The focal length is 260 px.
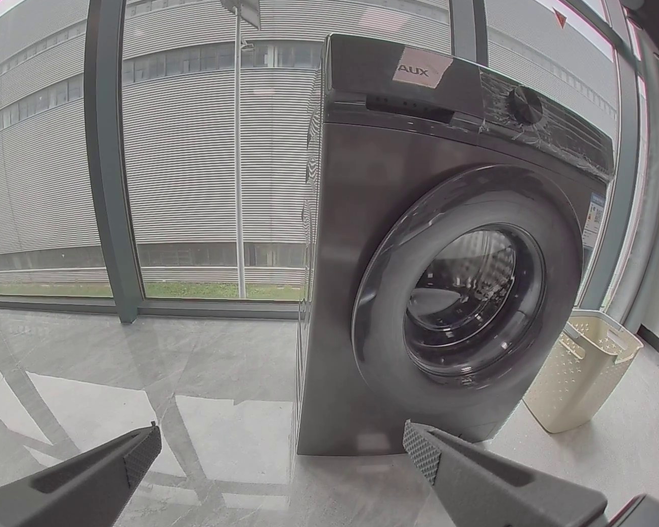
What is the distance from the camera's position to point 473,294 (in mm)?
470

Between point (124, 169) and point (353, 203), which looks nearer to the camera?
point (353, 203)

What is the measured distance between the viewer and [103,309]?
1003mm

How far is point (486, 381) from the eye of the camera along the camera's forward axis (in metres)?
0.520

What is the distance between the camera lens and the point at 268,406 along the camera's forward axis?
702mm

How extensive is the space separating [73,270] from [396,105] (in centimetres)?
156.0

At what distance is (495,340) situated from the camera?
503mm

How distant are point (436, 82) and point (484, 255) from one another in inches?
10.96

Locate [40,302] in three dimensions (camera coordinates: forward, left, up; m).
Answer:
(0.914, 1.620, -0.176)

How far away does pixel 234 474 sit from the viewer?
475 millimetres

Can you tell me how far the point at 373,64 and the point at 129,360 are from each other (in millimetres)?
1112

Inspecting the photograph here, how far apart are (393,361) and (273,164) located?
0.884m

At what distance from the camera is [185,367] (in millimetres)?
790

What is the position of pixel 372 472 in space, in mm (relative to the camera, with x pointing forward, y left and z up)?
(542, -131, -516)

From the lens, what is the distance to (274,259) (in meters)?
1.158

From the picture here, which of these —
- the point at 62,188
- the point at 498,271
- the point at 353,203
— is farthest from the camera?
the point at 62,188

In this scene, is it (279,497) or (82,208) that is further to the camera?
(82,208)

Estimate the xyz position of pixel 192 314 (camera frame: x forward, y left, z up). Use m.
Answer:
(1.099, 0.637, -0.233)

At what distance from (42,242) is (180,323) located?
0.922 m

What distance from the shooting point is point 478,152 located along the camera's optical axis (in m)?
0.347

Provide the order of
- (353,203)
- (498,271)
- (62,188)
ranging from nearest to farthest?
(353,203)
(498,271)
(62,188)

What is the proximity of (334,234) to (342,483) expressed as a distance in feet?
1.901

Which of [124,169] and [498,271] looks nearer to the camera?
[498,271]
